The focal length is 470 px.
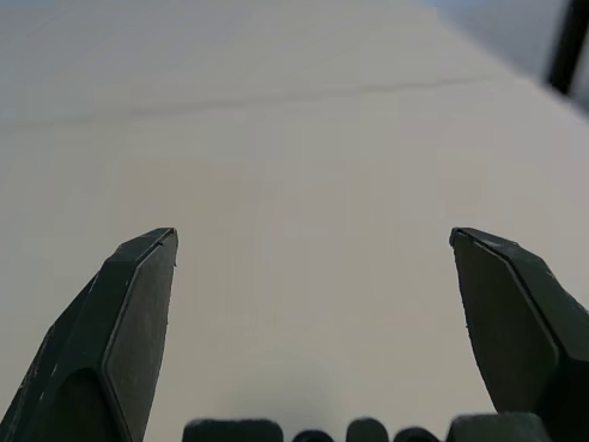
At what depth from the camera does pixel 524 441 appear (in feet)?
0.20

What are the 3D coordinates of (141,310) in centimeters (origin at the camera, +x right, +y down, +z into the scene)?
(-3.1, 1.8, 9.4)

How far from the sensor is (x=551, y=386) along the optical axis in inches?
3.22

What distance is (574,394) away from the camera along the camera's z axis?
80mm

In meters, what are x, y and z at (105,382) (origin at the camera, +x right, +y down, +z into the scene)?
(-0.030, 0.026, 0.075)

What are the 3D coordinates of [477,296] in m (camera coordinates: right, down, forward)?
(0.043, 0.018, 0.112)

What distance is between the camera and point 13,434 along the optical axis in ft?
0.21

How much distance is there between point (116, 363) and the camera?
0.08m

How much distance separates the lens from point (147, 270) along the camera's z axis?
0.10 m

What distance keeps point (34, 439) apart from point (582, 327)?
3.45 inches

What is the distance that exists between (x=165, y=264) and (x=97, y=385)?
39mm

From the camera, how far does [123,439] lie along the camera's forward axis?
83 mm

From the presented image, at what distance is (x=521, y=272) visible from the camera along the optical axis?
0.314 feet

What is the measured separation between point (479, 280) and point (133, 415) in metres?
0.08

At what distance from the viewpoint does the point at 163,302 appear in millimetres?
109
